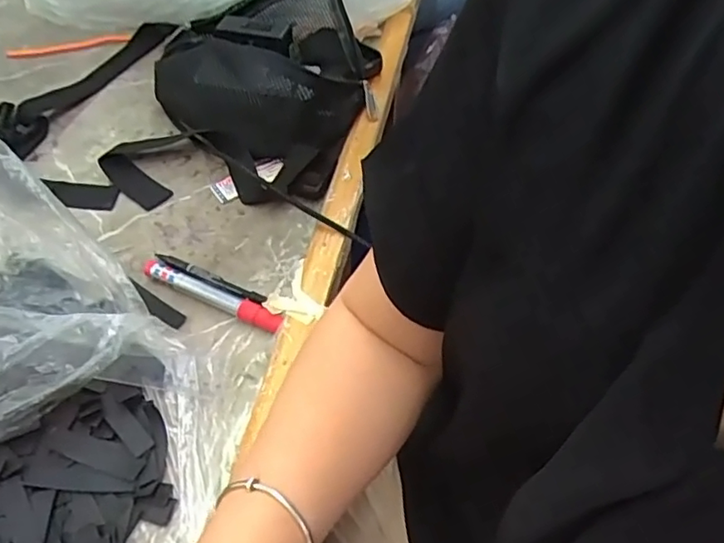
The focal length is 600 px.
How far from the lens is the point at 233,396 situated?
1.499 feet

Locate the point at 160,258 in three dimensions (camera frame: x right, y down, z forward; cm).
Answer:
(-17.9, -1.1, 53.0)

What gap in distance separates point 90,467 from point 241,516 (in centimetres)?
16.1

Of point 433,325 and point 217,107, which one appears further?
point 217,107

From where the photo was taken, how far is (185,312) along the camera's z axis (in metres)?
0.503

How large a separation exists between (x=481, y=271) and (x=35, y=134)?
0.549 m

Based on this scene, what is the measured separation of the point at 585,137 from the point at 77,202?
50.3 centimetres

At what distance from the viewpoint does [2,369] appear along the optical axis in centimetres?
43.0

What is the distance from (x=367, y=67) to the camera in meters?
0.648

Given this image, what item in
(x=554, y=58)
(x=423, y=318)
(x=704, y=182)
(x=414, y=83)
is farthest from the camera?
(x=414, y=83)

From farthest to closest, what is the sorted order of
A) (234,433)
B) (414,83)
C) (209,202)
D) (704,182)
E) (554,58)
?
1. (414,83)
2. (209,202)
3. (234,433)
4. (554,58)
5. (704,182)

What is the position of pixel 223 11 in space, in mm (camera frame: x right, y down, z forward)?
(-161, -303, 695)

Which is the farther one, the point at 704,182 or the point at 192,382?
the point at 192,382

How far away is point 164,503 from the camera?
0.405 metres

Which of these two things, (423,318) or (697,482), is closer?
(697,482)

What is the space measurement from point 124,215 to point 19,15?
1.417 ft

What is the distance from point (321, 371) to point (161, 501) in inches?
6.17

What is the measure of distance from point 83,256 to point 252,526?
29.0 cm

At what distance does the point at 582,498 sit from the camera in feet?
0.767

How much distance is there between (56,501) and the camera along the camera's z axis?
0.398m

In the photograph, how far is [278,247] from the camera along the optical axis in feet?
1.790

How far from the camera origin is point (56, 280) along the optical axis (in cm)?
48.6

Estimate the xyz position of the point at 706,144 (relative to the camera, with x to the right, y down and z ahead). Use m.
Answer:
(0.107, -0.040, 0.185)
